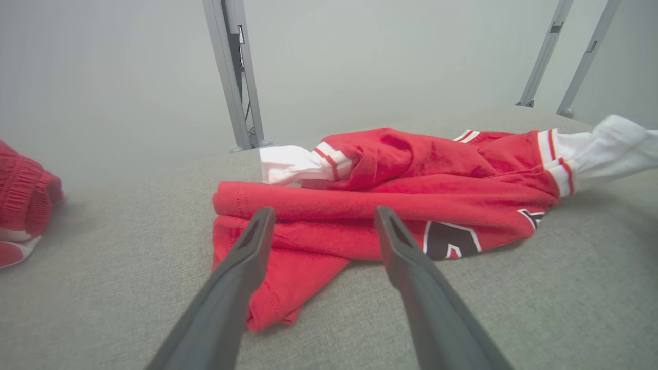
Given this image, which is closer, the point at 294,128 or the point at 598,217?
the point at 598,217

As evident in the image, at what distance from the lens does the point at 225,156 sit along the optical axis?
34.8 centimetres

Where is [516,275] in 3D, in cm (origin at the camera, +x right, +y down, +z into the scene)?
(13.2, 6.9, 17.2)

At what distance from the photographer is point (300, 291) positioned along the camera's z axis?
145 millimetres

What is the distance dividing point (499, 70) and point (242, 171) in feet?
2.943

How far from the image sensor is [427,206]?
17.3cm

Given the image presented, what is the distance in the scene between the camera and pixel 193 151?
59.2 centimetres

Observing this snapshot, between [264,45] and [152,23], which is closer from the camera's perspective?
[152,23]

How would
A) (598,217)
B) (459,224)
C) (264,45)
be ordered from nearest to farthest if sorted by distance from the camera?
(459,224) → (598,217) → (264,45)

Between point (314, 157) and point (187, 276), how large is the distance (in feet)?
0.404

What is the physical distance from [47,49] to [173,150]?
10.36 inches

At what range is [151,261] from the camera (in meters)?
0.189

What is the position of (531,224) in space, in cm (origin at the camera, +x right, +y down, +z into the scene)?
(15.3, 3.6, 18.5)

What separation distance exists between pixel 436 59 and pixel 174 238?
75.7cm

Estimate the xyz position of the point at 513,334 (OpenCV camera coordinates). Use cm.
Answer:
(10.9, 9.3, 14.3)

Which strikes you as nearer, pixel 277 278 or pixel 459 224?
pixel 277 278

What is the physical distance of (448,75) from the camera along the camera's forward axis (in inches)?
29.37

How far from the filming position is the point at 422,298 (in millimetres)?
64

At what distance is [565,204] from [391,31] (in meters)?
0.544

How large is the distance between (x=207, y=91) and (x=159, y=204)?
363mm

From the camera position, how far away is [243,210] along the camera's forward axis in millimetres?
163

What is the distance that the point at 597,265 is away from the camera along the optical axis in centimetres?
17.8

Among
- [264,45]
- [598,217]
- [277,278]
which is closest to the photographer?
[277,278]
